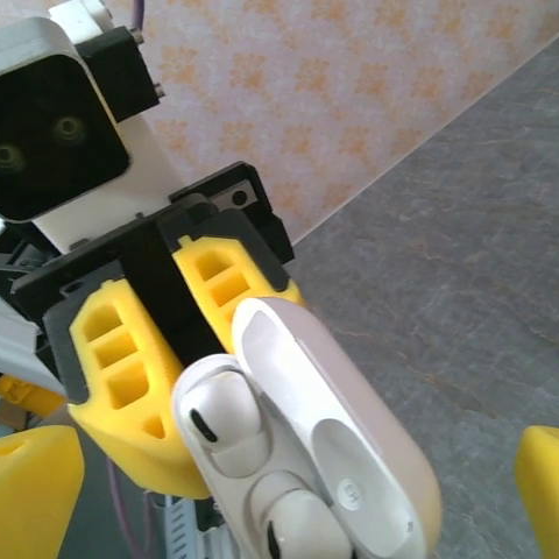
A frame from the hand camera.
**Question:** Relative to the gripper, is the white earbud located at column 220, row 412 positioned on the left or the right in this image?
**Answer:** Left

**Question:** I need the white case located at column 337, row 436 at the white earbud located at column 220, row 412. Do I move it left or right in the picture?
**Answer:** Left

